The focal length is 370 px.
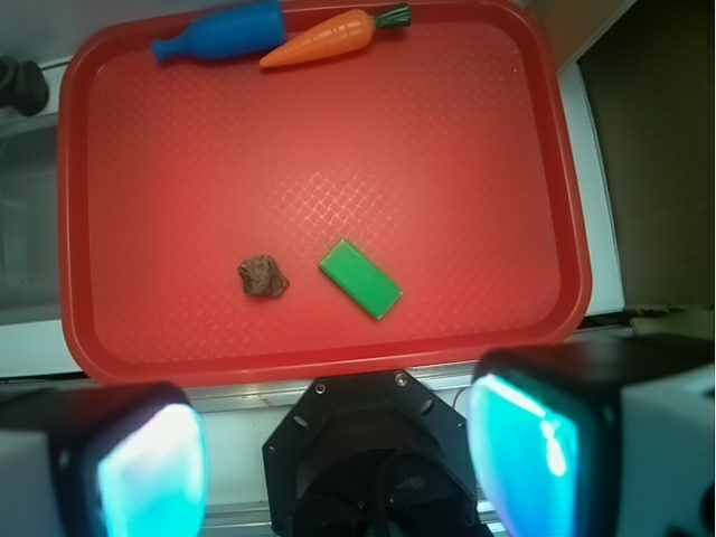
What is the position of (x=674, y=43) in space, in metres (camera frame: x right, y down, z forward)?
(0.237, -0.164, 0.225)

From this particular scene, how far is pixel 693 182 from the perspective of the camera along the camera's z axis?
23.1cm

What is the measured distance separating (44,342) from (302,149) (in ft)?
0.902

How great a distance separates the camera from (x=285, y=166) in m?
0.307

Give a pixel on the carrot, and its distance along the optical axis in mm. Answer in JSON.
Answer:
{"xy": [326, 39], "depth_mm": 301}

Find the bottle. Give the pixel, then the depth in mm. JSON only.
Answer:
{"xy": [222, 31], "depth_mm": 292}

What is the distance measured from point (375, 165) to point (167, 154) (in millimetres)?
176

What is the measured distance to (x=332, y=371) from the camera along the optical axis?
0.277 m

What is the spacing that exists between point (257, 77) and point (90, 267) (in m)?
0.215

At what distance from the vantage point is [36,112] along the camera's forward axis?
1.015 feet

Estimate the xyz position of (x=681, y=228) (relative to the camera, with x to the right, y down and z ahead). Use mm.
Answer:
(248, -33, 245)

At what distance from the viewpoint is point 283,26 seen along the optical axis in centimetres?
29.9

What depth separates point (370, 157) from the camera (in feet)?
1.013

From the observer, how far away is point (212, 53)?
0.301 meters

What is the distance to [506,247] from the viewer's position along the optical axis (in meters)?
0.303

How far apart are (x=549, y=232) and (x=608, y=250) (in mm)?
59
